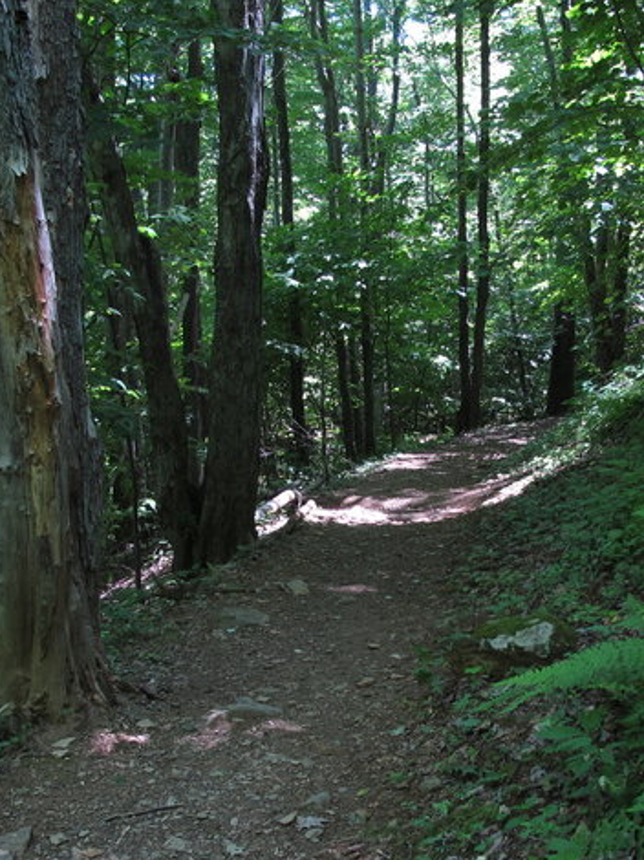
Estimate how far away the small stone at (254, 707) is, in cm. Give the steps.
Edge pixels: (225, 708), (281, 709)
Actual span ≈ 38.0 cm
Span in pixels = sqrt((281 - 225)^2 + (709 - 708)^2) = 56 px
Focal length ≈ 850 px
Depth = focal length * actual span / span in pixels = 850 * 38.0 / 56 = 576.8 cm
